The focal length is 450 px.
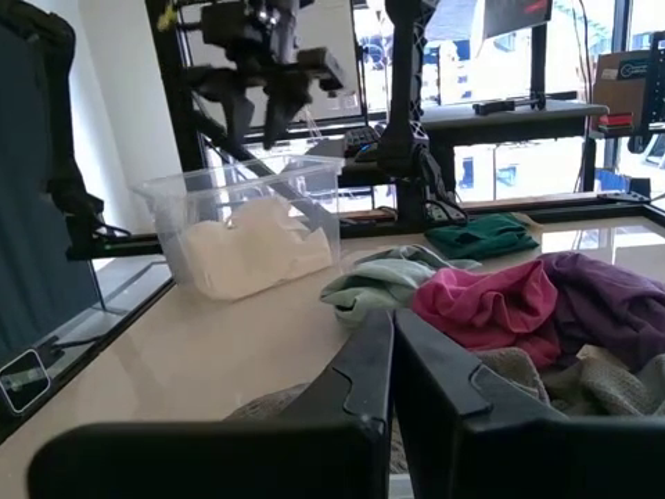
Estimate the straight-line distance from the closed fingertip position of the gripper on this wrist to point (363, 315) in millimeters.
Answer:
317

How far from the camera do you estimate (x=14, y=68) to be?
87.22 inches

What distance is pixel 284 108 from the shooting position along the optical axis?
1.587 ft

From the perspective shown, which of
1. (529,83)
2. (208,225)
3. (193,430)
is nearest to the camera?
(193,430)

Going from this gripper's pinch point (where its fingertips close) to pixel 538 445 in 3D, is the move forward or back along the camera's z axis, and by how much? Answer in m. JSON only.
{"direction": "back", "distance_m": 0.071}

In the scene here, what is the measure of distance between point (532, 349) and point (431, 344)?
305mm

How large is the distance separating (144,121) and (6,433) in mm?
3401

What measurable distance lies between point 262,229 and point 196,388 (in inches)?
7.94

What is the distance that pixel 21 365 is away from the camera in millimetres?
435

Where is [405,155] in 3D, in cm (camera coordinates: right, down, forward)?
(11.5, -14.7, 70.1)

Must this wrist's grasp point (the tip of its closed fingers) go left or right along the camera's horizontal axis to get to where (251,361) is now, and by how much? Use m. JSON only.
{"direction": "left", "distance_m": 0.093}

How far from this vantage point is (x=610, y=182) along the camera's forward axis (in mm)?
2581

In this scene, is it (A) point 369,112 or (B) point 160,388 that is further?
(A) point 369,112

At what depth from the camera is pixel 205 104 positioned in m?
0.809

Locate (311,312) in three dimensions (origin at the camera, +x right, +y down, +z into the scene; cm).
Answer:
(-2.4, 7.3, 52.0)

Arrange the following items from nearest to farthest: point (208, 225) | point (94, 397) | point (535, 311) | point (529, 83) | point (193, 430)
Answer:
point (193, 430) → point (535, 311) → point (94, 397) → point (208, 225) → point (529, 83)

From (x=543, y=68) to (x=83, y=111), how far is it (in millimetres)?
2995

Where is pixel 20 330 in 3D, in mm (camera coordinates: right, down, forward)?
(-1483, 385, 2178)

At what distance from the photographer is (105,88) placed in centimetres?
336.2

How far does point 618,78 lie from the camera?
2029 mm

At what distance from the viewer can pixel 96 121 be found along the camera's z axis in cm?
327.7

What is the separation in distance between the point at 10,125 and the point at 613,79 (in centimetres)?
286.3

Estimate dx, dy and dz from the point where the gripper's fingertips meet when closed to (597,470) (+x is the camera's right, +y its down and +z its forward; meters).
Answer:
(0.006, -0.001, -0.074)

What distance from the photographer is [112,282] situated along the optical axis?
3.042 metres

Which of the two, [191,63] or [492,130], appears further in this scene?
[492,130]

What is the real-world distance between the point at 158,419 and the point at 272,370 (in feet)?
0.334

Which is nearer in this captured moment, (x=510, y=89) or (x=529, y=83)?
(x=529, y=83)
